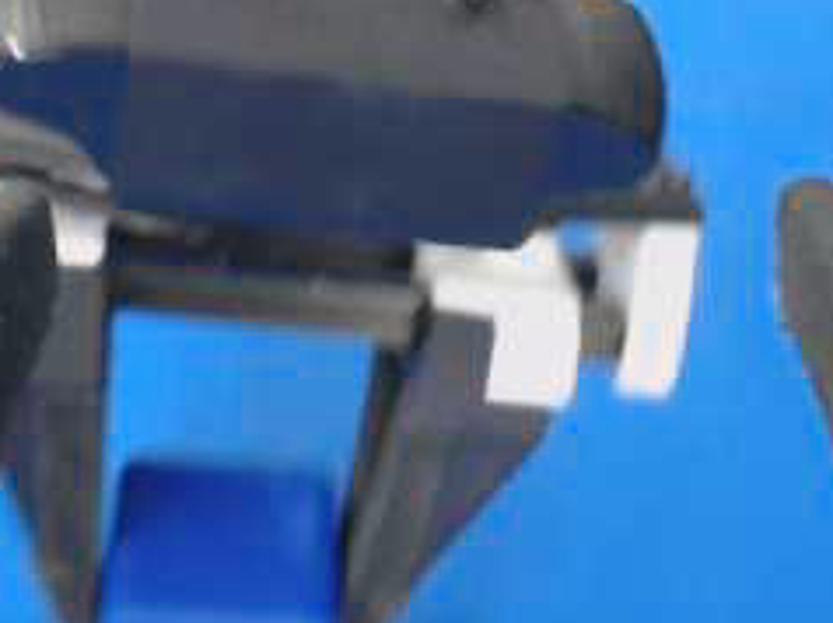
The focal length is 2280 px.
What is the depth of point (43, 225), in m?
0.157
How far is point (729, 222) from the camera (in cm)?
55.5
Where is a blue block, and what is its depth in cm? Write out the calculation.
Position in the image: (222, 586)
Edges: (101, 596), (336, 610)
Size in pixels = √((336 - 101)² + (610 - 596)²) = 235 px
True size ≈ 3.9 cm
Distance from the camera = focal length · true size / size in pixels = 2280 · 3.9 / 235 = 37.8 cm
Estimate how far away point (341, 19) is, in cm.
27.1
